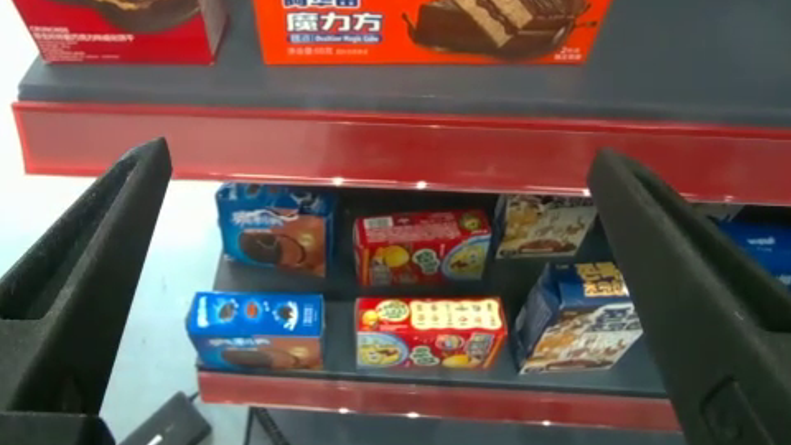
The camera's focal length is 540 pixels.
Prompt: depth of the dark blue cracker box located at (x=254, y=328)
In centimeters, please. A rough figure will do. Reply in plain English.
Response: The estimated depth of the dark blue cracker box located at (x=254, y=328) from the camera is 52 centimeters.

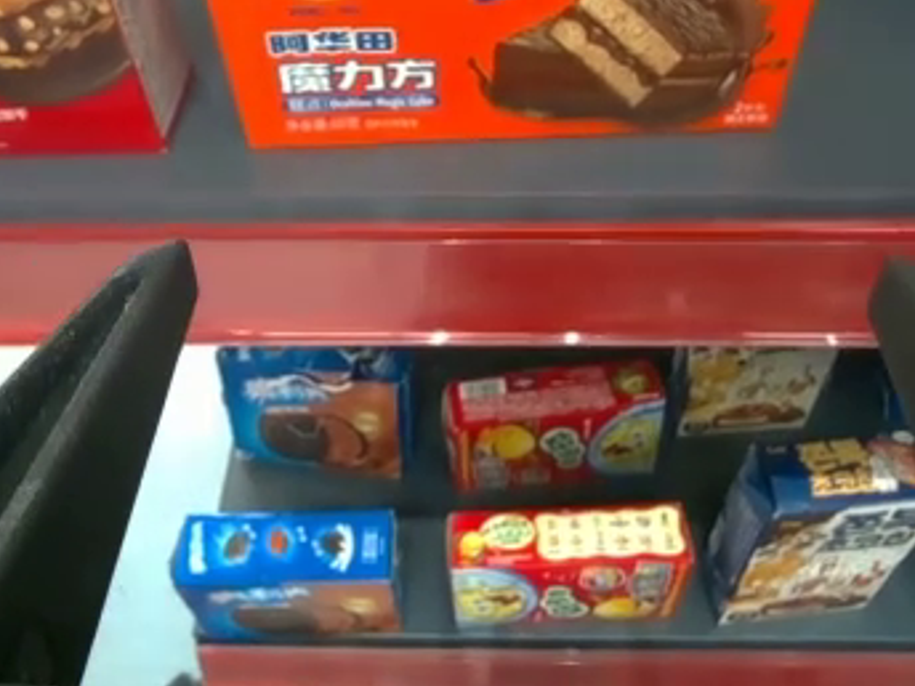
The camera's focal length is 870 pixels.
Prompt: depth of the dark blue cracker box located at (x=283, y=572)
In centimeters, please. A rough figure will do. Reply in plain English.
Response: The estimated depth of the dark blue cracker box located at (x=283, y=572) from the camera is 51 centimeters.

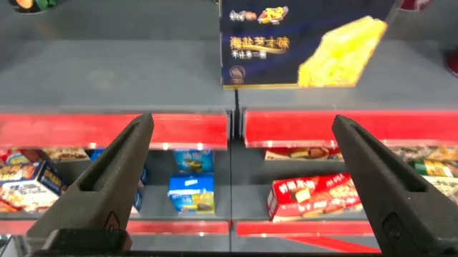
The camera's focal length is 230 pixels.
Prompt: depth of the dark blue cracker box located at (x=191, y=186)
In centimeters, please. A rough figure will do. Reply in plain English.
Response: The estimated depth of the dark blue cracker box located at (x=191, y=186) from the camera is 50 centimeters.

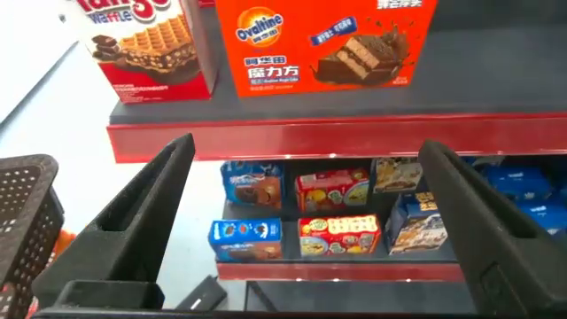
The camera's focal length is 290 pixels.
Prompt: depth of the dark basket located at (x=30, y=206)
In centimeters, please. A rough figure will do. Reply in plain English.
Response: The estimated depth of the dark basket located at (x=30, y=206) from the camera is 29 centimeters.

